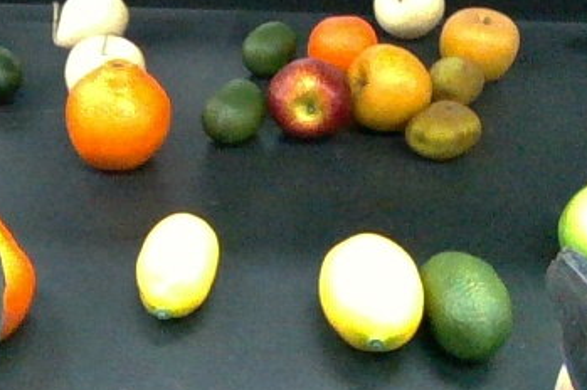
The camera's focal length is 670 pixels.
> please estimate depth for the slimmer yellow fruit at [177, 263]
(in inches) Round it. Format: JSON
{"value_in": 19}
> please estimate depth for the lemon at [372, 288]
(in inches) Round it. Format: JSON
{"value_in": 17}
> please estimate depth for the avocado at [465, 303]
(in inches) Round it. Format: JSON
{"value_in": 17}
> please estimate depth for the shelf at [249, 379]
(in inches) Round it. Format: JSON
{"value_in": 17}
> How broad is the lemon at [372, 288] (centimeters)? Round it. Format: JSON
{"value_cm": 7}
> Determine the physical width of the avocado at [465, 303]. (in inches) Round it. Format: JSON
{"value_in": 2}
